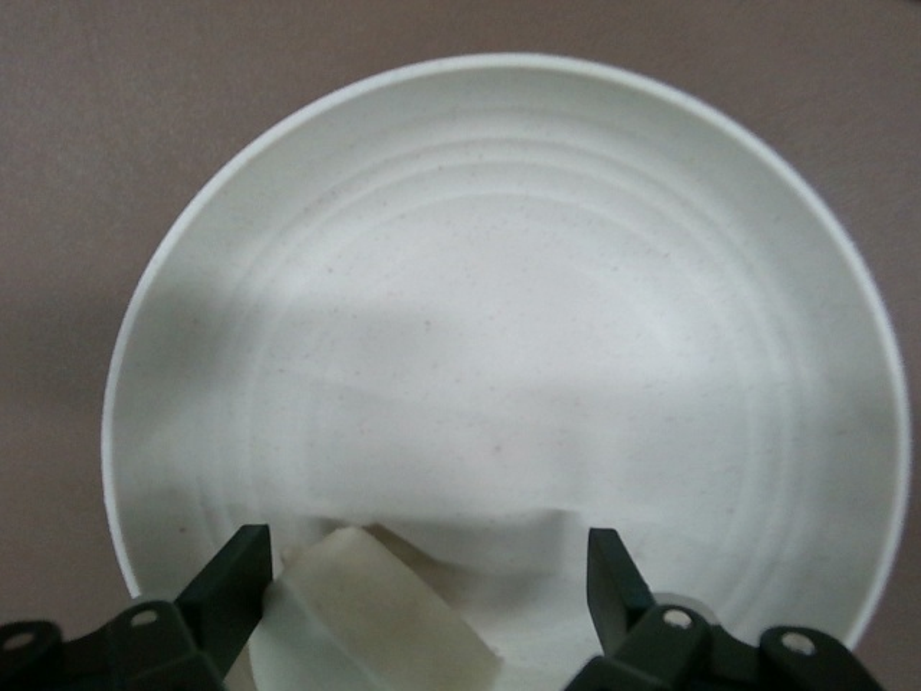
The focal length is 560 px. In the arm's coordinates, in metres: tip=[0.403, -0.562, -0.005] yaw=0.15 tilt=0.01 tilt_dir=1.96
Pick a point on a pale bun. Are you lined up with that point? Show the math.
Pale bun: pixel (377, 622)
Going straight down, the gripper lands at: (429, 562)
Error right in the picture ≈ -0.010 m
Error up in the picture ≈ 0.001 m
Picture right, in the arm's axes = (cos(yaw), sin(yaw)) = (cos(0.15), sin(0.15)) = (0.989, 0.149)
Picture up, in the arm's axes = (-sin(yaw), cos(yaw)) = (-0.149, 0.989)
Move = error right * picture right + error up * picture up = -0.010 * (0.989, 0.149) + 0.001 * (-0.149, 0.989) = (-0.010, -0.001) m
New position = tip + move = (0.403, -0.562) + (-0.010, -0.001) = (0.393, -0.563) m
Distance to move = sqrt((-0.010)^2 + (-0.001)^2) = 0.010 m
Lined up (within 0.02 m)? 0.010 < 0.02, so yes
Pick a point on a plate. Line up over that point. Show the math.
Plate: pixel (518, 331)
Going straight down, the gripper lands at: (429, 562)
Error right in the picture ≈ 0.026 m
Error up in the picture ≈ 0.068 m
Picture right, in the arm's axes = (cos(yaw), sin(yaw)) = (cos(0.15), sin(0.15)) = (0.989, 0.149)
Picture up, in the arm's axes = (-sin(yaw), cos(yaw)) = (-0.149, 0.989)
Move = error right * picture right + error up * picture up = 0.026 * (0.989, 0.149) + 0.068 * (-0.149, 0.989) = (0.016, 0.071) m
New position = tip + move = (0.403, -0.562) + (0.016, 0.071) = (0.419, -0.491) m
Distance to move = sqrt(0.016^2 + 0.071^2) = 0.073 m
Lined up before the move (within 0.02 m)? 0.073 >= 0.02, so no
